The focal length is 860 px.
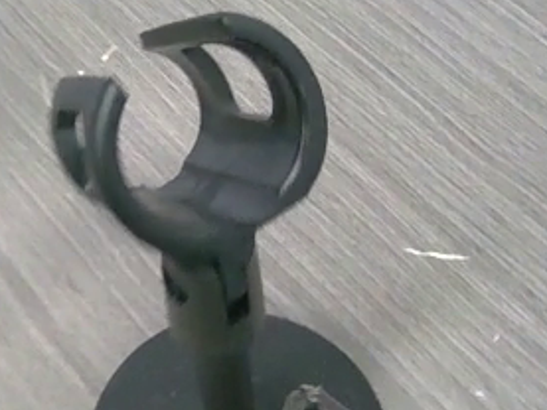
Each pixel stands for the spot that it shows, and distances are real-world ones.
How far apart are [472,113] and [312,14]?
3.66 inches

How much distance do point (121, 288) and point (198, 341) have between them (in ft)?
0.506

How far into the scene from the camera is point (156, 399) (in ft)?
1.024

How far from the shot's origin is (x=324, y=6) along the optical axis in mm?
438

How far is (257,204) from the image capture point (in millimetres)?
150

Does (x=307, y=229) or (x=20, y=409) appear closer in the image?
(x=20, y=409)

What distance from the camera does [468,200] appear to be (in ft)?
1.241

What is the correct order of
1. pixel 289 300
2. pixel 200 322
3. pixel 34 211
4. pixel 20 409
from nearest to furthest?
pixel 200 322, pixel 20 409, pixel 289 300, pixel 34 211

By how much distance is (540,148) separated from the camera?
1.285 ft

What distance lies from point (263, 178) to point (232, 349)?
0.076 metres

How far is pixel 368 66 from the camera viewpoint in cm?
41.8

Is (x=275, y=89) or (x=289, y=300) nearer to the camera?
(x=275, y=89)

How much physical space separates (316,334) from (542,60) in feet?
0.572

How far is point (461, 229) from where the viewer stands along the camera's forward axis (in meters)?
0.370

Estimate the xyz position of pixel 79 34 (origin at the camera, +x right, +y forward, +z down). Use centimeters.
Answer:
(-9.9, 43.3, -8.6)

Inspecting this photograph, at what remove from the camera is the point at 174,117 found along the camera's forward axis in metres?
0.404

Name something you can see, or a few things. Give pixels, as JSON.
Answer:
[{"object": "open clip", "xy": [210, 140]}]

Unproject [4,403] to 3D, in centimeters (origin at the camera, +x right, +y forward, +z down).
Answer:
(-10.9, 32.9, 8.0)
